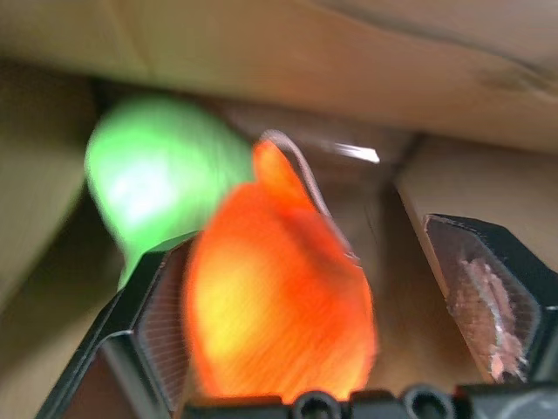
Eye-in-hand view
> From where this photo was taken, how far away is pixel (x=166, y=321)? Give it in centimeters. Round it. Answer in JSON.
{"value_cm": 7}
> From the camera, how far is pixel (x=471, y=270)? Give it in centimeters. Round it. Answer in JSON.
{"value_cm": 8}
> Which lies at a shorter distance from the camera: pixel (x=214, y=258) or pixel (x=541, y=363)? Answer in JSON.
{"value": "pixel (x=541, y=363)"}
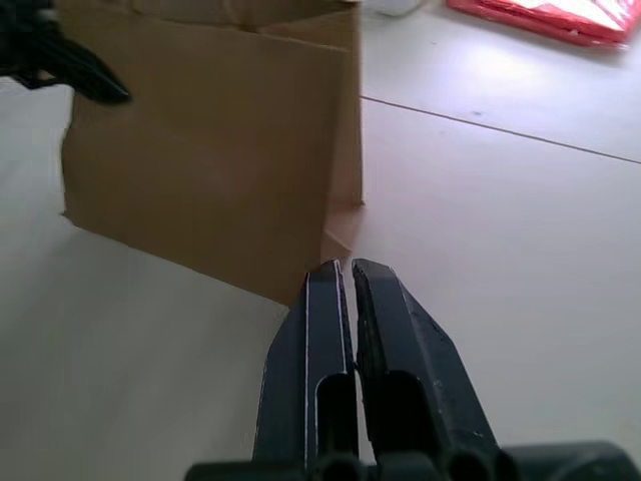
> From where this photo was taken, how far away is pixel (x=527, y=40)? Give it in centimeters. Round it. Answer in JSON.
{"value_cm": 46}
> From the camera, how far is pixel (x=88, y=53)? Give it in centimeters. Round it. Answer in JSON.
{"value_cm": 22}
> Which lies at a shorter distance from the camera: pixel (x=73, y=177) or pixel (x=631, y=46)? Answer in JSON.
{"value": "pixel (x=73, y=177)"}
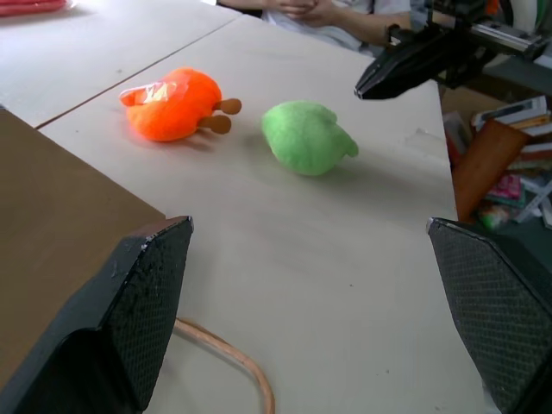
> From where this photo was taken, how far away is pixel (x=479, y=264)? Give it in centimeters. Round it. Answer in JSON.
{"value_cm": 8}
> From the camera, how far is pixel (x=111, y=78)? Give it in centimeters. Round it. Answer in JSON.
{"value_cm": 39}
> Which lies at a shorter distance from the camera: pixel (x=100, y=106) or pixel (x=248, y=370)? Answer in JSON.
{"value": "pixel (x=248, y=370)"}
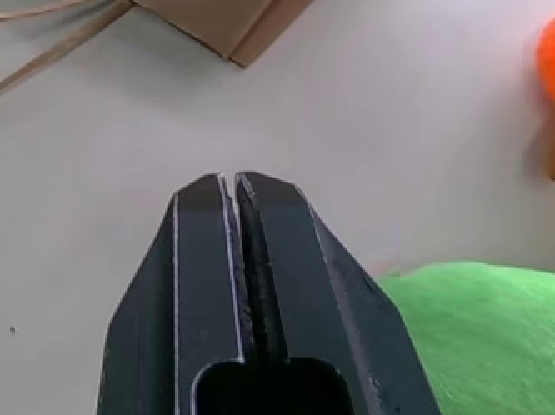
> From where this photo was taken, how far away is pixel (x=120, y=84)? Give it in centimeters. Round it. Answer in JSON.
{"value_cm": 26}
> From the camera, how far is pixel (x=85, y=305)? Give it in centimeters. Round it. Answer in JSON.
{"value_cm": 21}
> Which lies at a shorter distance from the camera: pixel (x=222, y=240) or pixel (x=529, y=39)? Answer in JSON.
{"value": "pixel (x=222, y=240)"}
